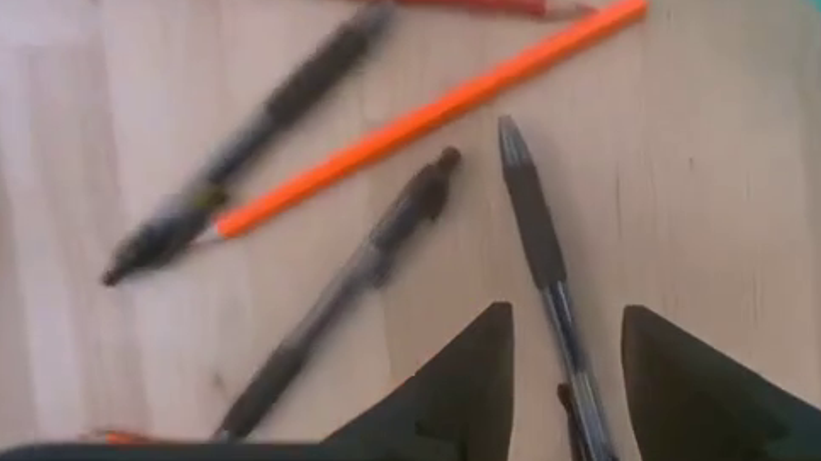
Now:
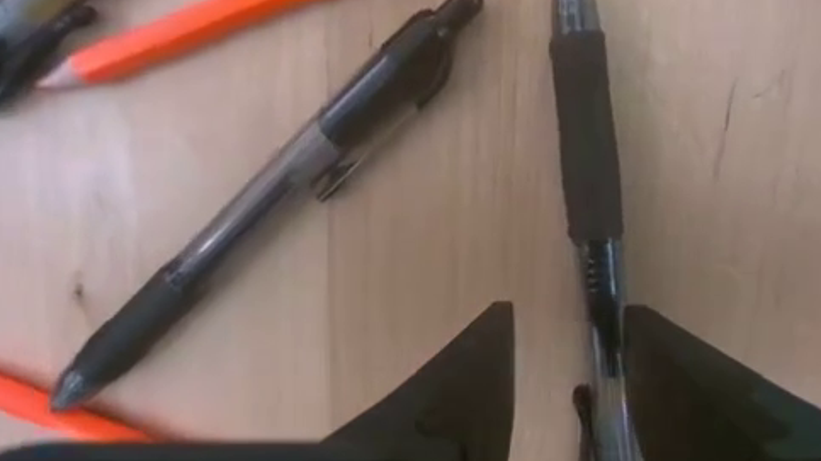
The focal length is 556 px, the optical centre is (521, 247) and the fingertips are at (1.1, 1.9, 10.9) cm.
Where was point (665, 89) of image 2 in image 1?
[578, 182]
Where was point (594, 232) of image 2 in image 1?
[549, 278]
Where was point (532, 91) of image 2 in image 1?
[497, 203]
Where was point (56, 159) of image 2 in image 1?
[203, 292]
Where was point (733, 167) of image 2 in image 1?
[628, 224]
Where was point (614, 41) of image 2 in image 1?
[539, 162]
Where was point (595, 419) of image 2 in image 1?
[575, 406]
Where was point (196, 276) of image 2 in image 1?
[298, 353]
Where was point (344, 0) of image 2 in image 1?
[376, 168]
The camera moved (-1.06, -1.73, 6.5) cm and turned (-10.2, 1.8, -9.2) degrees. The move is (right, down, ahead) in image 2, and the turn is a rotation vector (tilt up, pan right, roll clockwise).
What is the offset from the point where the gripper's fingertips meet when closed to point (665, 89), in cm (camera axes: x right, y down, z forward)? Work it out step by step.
In image 1: (578, 182)
Lens distortion: small
Without the rotation = (578, 182) rotated by (10.2, -1.8, 9.2) degrees = (580, 88)
Disparity in x = 580 − 665 = -85 px
Pixels from centre = 580 − 521 = 59 px
Depth = (focal length × move right − pixels from centre × move ahead) ÷ disparity = (556 × (-1.06) − 59 × 6.5) ÷ (-85) = (-589.36 − 383.5) ÷ (-85) = -972.86 ÷ (-85) = 11.4 cm
Right of the camera = (x − centre x) × depth ÷ focal length = (665 − 521) × 11.4 ÷ 556 = 3.0 cm
Down from the camera = (y − centre y) × depth ÷ focal length = (89 − 247) × 11.4 ÷ 556 = -3.2 cm
Offset = (right, down, depth) − fingertips = (3.0, -3.2, 11.4) − (1.1, 1.9, 10.9) = (1.9, -5.1, 0.5) cm
Is that point where the fingertips would close? no
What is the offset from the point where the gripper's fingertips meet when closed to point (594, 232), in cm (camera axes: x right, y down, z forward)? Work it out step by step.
In image 1: (549, 278)
Lens distortion: small
Without the rotation = (549, 278) rotated by (10.2, -1.8, 9.2) degrees = (534, 182)
Disparity in x = 534 − 594 = -60 px
Pixels from centre = 534 − 521 = 13 px
Depth = (focal length × move right − pixels from centre × move ahead) ÷ disparity = (556 × (-1.06) − 13 × 6.5) ÷ (-60) = (-589.36 − 84.5) ÷ (-60) = -673.86 ÷ (-60) = 11.2 cm
Right of the camera = (x − centre x) × depth ÷ focal length = (594 − 521) × 11.2 ÷ 556 = 1.5 cm
Down from the camera = (y − centre y) × depth ÷ focal length = (232 − 247) × 11.2 ÷ 556 = -0.3 cm
Offset = (right, down, depth) − fingertips = (1.5, -0.3, 11.2) − (1.1, 1.9, 10.9) = (0.4, -2.2, 0.3) cm
Is that point where the fingertips would close? no
